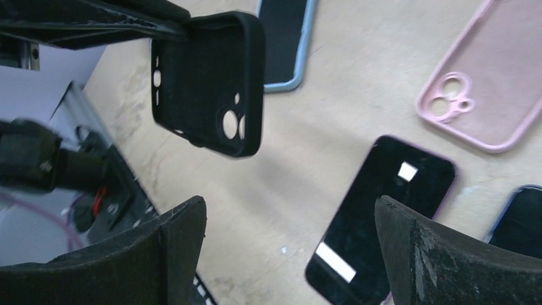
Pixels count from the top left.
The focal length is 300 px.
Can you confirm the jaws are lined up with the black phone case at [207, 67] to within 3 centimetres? no
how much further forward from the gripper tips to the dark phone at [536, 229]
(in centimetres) 0.6 centimetres or so.
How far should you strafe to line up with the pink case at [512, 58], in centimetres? It's 16.2 centimetres right.
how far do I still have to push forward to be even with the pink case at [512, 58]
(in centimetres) 11.7 centimetres forward.
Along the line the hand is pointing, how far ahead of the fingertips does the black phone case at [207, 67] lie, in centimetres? 8.2 centimetres along the approach axis.
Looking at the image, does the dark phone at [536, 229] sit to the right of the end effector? yes
